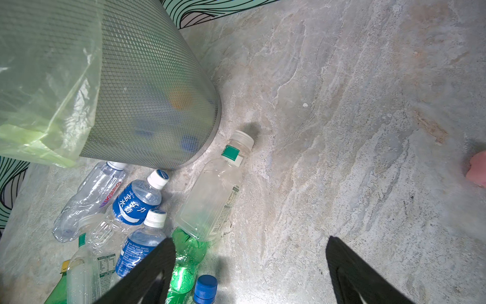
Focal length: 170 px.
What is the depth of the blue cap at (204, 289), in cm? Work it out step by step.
Physical size: about 2.9 cm
Endpoints: (194, 288), (216, 291)
Size in pixels = sqrt((216 - 194)^2 + (291 - 288)^2) = 22 px
Distance = focal length * physical size / size in pixels = 170 * 2.9 / 22 = 22.4 cm
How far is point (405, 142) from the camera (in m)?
0.241
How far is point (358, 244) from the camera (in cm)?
22.7
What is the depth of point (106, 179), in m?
0.350
